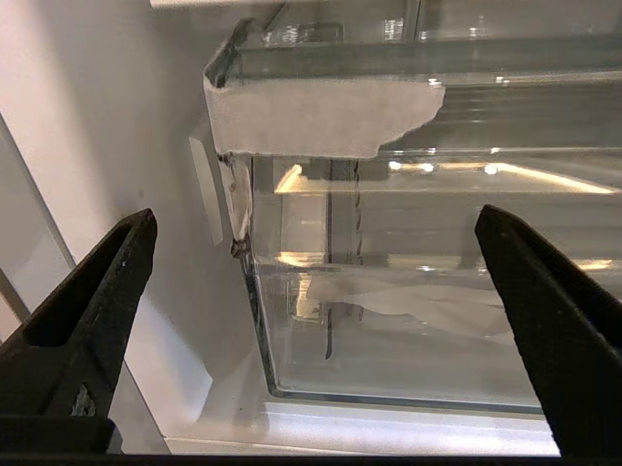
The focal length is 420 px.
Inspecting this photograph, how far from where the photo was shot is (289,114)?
10.0cm

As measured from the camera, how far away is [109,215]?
11.1 cm

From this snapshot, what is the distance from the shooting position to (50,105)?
3.69 inches

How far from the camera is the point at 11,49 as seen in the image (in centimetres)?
8.5

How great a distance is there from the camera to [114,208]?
0.113 meters

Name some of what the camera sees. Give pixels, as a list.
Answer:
- fridge drawer (449, 284)

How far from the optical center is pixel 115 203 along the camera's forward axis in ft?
0.373
